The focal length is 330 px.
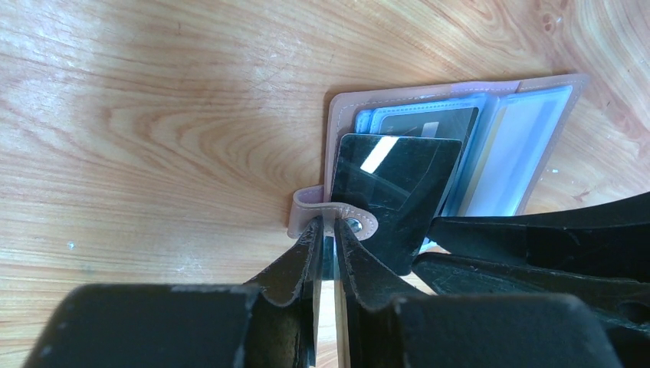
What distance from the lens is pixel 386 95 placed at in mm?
134

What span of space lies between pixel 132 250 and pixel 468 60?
0.159 metres

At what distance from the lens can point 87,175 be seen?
4.04 inches

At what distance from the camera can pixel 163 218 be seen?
0.400 feet

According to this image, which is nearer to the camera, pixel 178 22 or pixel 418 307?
pixel 418 307

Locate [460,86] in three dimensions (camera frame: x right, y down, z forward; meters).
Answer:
(0.058, -0.045, 0.148)

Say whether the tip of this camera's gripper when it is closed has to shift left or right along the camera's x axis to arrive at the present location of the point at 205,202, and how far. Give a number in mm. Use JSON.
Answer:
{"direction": "left", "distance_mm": 46}

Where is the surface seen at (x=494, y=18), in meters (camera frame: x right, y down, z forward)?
(0.070, -0.072, 0.140)

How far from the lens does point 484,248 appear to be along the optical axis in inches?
6.70

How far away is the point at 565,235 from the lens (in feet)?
0.488

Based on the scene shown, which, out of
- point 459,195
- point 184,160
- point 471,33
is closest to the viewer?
point 184,160

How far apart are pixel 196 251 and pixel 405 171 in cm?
9.5

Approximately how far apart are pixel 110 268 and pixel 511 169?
201 mm

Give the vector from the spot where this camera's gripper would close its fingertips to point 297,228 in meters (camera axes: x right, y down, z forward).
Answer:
(-0.014, 0.001, 0.000)

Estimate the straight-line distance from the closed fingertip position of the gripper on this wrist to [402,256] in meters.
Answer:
0.051

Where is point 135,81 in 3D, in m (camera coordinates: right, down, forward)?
(-0.057, -0.030, 0.095)

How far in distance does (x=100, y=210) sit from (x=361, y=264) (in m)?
0.088

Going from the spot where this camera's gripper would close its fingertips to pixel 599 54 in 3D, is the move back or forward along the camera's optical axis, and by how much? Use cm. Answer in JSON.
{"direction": "forward", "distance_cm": 3.7}

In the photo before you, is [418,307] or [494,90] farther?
[494,90]

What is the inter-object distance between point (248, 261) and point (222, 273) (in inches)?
0.49

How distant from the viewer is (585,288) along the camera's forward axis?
12.4 centimetres

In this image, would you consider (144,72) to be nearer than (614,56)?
Yes

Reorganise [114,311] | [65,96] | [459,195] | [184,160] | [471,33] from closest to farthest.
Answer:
[114,311], [65,96], [184,160], [471,33], [459,195]

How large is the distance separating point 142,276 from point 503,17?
0.610 ft

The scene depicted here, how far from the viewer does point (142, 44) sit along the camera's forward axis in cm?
9.1

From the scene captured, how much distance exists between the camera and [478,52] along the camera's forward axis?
5.76 inches

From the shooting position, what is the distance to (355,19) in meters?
0.114
